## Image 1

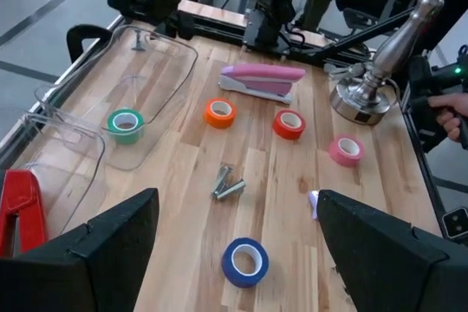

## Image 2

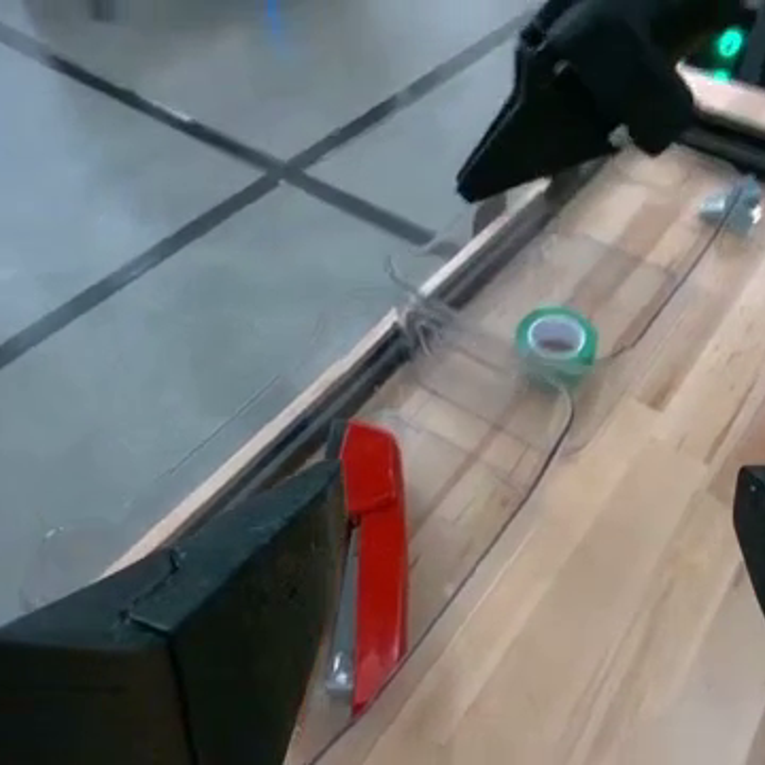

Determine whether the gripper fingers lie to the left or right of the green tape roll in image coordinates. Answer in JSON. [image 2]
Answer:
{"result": "left"}
